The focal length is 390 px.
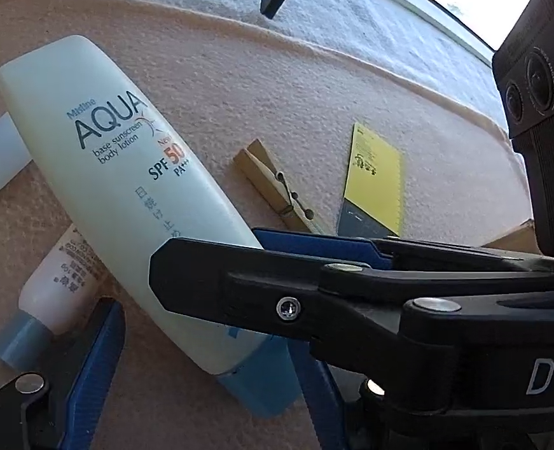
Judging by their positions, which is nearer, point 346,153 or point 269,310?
point 269,310

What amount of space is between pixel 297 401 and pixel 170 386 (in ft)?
0.188

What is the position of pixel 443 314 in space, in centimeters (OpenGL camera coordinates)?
(2.3, -1.2, -5.0)

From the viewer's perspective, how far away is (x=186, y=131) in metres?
0.175

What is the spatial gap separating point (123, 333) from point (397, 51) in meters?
0.390

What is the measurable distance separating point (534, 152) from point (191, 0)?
21.4 centimetres

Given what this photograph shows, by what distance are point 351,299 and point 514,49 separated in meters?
0.117

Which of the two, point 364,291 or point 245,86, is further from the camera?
point 245,86

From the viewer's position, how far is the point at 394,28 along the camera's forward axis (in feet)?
1.339

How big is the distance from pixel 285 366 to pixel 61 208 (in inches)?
3.87

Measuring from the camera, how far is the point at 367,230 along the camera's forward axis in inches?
8.68

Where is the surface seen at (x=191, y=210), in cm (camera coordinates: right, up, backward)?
(-2.4, 0.4, -11.1)

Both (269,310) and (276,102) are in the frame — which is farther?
(276,102)

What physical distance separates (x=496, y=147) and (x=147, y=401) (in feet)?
1.607

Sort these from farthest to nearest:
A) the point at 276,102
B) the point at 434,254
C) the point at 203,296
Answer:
the point at 276,102 > the point at 434,254 > the point at 203,296

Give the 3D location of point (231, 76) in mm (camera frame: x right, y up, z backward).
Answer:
(-23, 82, -207)

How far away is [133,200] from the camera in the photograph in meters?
0.099

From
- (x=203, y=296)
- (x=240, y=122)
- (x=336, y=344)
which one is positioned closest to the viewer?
(x=336, y=344)

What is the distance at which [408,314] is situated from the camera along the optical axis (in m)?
0.053

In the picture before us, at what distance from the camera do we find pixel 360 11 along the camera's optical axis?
0.366m

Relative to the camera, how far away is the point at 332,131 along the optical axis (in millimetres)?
239

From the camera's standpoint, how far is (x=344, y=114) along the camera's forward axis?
10.02 inches

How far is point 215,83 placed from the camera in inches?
7.76
